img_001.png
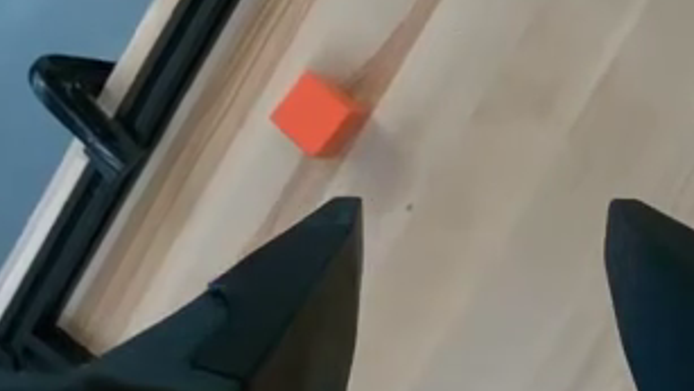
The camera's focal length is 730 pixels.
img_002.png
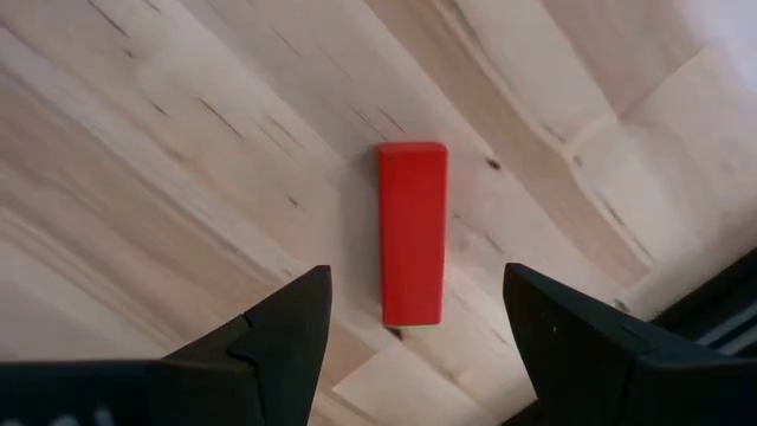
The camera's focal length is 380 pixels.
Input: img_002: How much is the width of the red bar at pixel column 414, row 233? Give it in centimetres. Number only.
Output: 2.5
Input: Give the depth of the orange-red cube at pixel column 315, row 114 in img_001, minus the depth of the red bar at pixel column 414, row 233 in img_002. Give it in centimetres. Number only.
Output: 20.5
